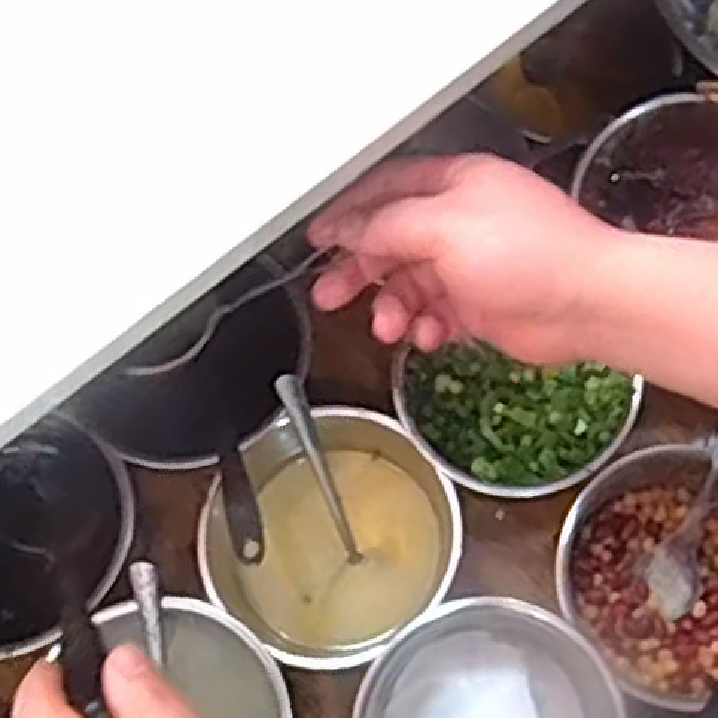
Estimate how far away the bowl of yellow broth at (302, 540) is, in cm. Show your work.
Endpoints: (197, 538), (463, 538)
Real size ≈ 14.6 cm
Apparent size = 463 - 197 = 266 px
Focal length ≈ 1090 px
Depth = focal length × real size / apparent size = 1090 × 14.6 / 266 = 59.8 cm
